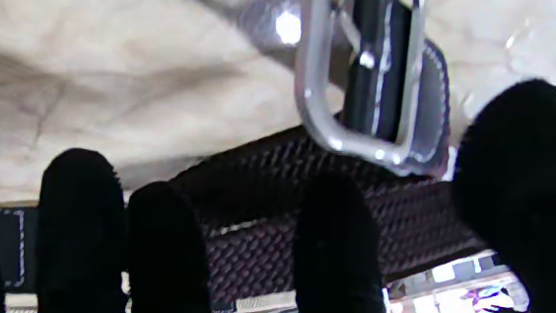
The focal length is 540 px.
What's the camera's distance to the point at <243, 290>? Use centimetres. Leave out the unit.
19.1

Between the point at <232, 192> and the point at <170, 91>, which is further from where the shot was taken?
point at <232, 192>

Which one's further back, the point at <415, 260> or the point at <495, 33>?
point at <415, 260>

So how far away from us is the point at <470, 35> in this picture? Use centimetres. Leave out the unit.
16.7

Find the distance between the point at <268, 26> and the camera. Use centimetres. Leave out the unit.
13.3

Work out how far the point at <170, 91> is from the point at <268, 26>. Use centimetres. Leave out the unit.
3.4

